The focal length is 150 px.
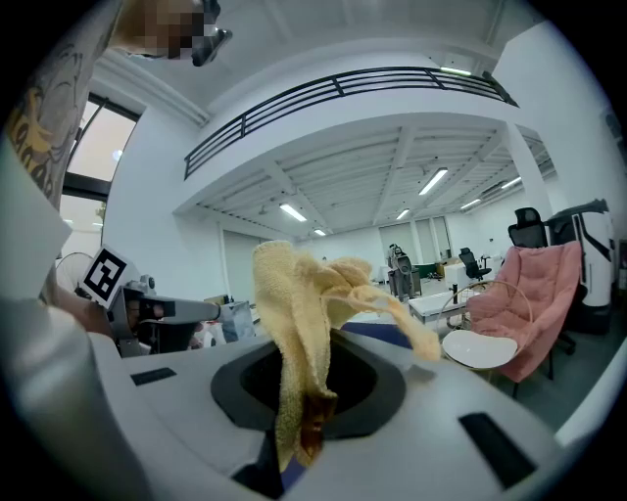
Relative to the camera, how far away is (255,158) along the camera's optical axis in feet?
4.984

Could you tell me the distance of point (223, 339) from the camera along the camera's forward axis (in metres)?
1.929

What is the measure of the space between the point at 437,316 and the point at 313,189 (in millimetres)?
2995

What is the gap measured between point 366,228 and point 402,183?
299.0 cm

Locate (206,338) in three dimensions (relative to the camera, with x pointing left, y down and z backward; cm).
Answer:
(128.2, 102.3, -138.1)

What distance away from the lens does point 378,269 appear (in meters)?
5.963

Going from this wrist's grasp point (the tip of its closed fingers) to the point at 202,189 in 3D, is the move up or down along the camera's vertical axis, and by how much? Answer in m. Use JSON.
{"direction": "up", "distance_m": 1.008}

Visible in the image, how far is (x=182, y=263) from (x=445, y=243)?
889.2cm

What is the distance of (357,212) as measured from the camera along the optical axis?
4913mm

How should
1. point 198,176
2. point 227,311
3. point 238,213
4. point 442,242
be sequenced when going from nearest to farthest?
1. point 198,176
2. point 227,311
3. point 238,213
4. point 442,242

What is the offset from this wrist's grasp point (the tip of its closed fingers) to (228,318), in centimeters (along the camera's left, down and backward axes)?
(165.9, 124.3, -241.4)

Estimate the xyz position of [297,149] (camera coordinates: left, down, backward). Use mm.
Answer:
(189, -1220, -1514)

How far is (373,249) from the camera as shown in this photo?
5.963 metres

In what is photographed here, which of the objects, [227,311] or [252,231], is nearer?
[227,311]

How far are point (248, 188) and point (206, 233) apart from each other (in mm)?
1420

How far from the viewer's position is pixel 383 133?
1.634 metres

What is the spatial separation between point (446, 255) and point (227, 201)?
822.6 centimetres

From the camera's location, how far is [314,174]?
2503 mm

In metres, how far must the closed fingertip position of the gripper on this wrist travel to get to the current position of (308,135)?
1.801

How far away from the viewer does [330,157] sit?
209.1 centimetres

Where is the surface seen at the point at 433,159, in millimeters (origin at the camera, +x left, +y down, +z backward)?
(-2399, -1859, -2157)

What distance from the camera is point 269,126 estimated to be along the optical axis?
4.803 feet

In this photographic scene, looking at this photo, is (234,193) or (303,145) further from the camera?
(234,193)

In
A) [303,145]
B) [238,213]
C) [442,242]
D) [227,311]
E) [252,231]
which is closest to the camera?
[303,145]

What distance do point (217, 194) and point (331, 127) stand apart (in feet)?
7.782

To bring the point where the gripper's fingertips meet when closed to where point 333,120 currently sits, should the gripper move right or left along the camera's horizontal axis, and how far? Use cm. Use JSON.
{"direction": "right", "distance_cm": 22.0}
